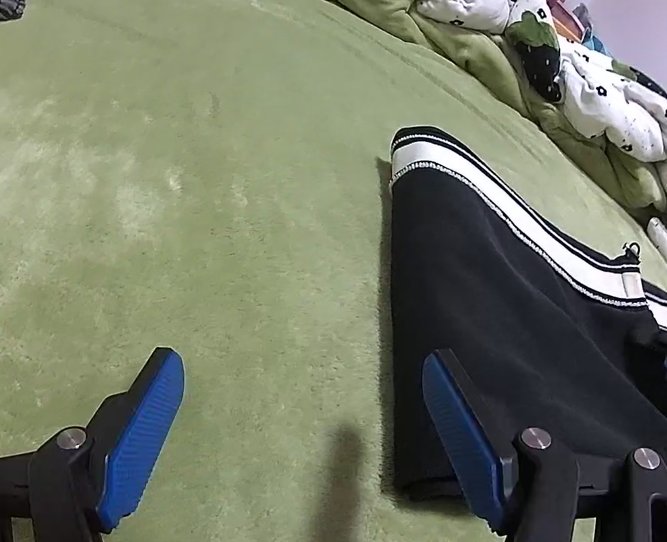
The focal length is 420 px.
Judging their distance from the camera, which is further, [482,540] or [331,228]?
[331,228]

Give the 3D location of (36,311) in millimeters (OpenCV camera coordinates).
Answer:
(-97, 15, 111)

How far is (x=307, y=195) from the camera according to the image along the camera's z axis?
0.22 meters

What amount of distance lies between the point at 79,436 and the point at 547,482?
91 millimetres

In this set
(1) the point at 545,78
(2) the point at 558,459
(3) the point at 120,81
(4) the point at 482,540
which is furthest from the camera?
(1) the point at 545,78

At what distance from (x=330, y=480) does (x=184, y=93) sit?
238 mm

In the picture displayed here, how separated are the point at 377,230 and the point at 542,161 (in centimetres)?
48.0

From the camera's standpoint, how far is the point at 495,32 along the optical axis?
717mm

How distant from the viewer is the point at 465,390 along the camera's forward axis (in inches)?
3.71

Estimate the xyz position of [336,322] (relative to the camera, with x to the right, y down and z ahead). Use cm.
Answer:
(0.2, 2.2, 17.4)

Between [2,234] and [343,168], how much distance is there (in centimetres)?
20.2

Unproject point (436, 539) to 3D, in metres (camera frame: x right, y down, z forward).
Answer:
(0.039, 0.099, 0.127)

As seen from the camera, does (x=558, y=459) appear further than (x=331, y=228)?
No

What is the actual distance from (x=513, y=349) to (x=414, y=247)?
0.07 metres

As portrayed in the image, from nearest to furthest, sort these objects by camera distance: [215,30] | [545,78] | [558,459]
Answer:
[558,459] → [215,30] → [545,78]

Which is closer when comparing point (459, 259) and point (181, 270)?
point (181, 270)

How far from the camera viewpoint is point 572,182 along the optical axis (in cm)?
61.7

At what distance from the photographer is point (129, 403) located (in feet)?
0.27

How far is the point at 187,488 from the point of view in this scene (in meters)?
0.10

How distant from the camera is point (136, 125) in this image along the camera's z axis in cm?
19.8

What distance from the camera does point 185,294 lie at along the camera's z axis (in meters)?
0.15

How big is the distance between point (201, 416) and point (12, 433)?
6.0cm

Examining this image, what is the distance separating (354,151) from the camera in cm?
28.8
